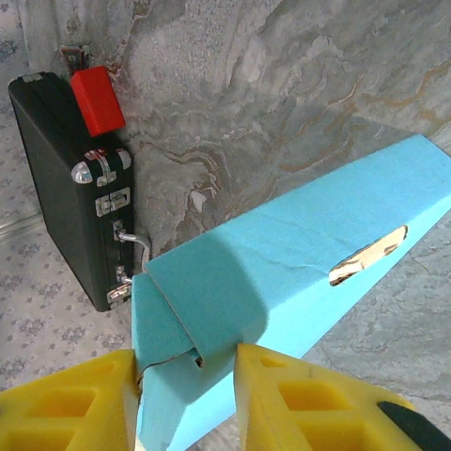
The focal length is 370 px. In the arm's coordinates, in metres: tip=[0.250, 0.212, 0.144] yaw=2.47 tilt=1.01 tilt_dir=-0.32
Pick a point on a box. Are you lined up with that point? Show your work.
Box: pixel (305, 244)
Going straight down, the gripper lands at: (188, 364)
Offset right in the image ~ -0.008 m (measured in the arm's xy plane; from this camera angle, the point appears right of the landing spot)
Offset up in the image ~ 0.009 m
Image right, in the arm's axes = (cos(yaw), sin(yaw)) = (cos(2.47), sin(2.47)) = (-0.783, 0.622)
Image up, in the arm's axes = (-sin(yaw), cos(yaw)) = (-0.622, -0.783)
Move = offset right * image right + offset up * image up = -0.008 * (-0.783, 0.622) + 0.009 * (-0.622, -0.783) = (0.001, -0.012) m
Goal = tip + move = (0.250, 0.212) + (0.001, -0.012) = (0.251, 0.200) m
Distance to move = sqrt(0.001**2 + (-0.012)**2) = 0.012 m
Lined up (within 0.02 m)? 0.012 < 0.02, so yes
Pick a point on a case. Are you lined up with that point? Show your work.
Case: pixel (61, 178)
Going straight down, the gripper lands at: (188, 364)
Offset right in the image ~ -0.314 m
Offset up in the image ~ -0.141 m (measured in the arm's xy plane; from this camera angle, the point appears above the landing spot)
Image right, in the arm's axes = (cos(yaw), sin(yaw)) = (cos(2.47), sin(2.47)) = (-0.783, 0.622)
Image up, in the arm's axes = (-sin(yaw), cos(yaw)) = (-0.622, -0.783)
Move = offset right * image right + offset up * image up = -0.314 * (-0.783, 0.622) + (-0.141) * (-0.622, -0.783) = (0.334, -0.085) m
Goal = tip + move = (0.250, 0.212) + (0.334, -0.085) = (0.584, 0.127) m
Distance to move = sqrt(0.334**2 + (-0.085)**2) = 0.345 m
Lined up (within 0.02 m)? 0.345 >= 0.02, so no
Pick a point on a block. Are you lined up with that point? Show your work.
Block: pixel (98, 99)
Going straight down, the gripper lands at: (188, 364)
Offset right in the image ~ -0.296 m
Offset up in the image ~ -0.058 m (measured in the arm's xy plane; from this camera angle, the point appears above the landing spot)
Image right, in the arm's axes = (cos(yaw), sin(yaw)) = (cos(2.47), sin(2.47)) = (-0.783, 0.622)
Image up, in the arm's axes = (-sin(yaw), cos(yaw)) = (-0.622, -0.783)
Move = offset right * image right + offset up * image up = -0.296 * (-0.783, 0.622) + (-0.058) * (-0.622, -0.783) = (0.268, -0.139) m
Goal = tip + move = (0.250, 0.212) + (0.268, -0.139) = (0.518, 0.073) m
Distance to move = sqrt(0.268**2 + (-0.139)**2) = 0.302 m
Lined up (within 0.02 m)? 0.302 >= 0.02, so no
